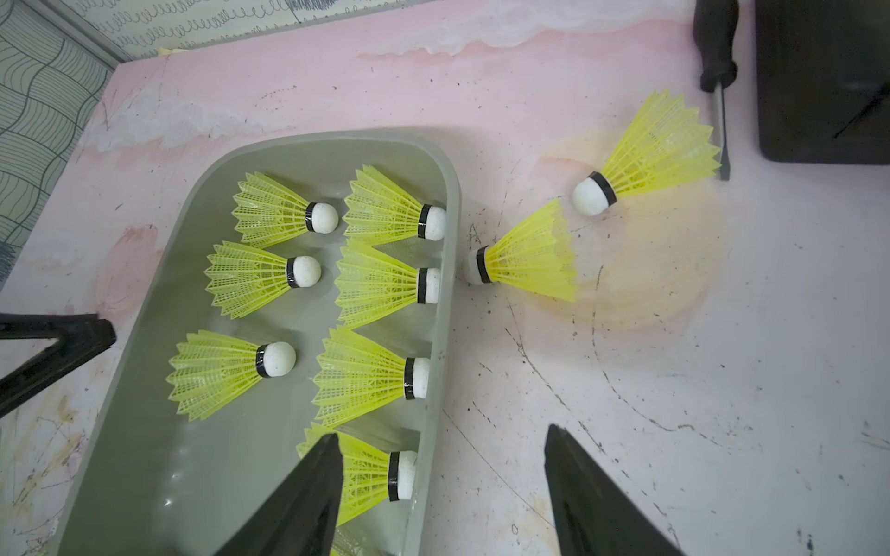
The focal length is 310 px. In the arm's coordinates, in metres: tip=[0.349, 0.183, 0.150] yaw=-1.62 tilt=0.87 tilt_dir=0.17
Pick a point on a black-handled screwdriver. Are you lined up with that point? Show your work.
Black-handled screwdriver: at (715, 48)
Where the gripper would land if lowered straight down: (492, 426)
Gap right in the image ≈ 0.183 m
Gap up in the image ≈ 0.242 m
Image right, in the arm's axes = (cos(yaw), sin(yaw)) = (cos(-1.62), sin(-1.62)) = (-0.049, -0.999)
Image up, in the arm's axes = (-sin(yaw), cos(yaw)) = (0.999, -0.049)
Move = gap right * image right + gap up * image up = 0.183 * (-0.049, -0.999) + 0.242 * (0.999, -0.049) = (0.233, -0.195) m
New position = tip + move = (0.349, 0.183) + (0.233, -0.195) = (0.582, -0.012) m
Distance to move = sqrt(0.233^2 + (-0.195)^2) = 0.304 m
Lined up (within 0.02 m)? 0.304 >= 0.02, so no
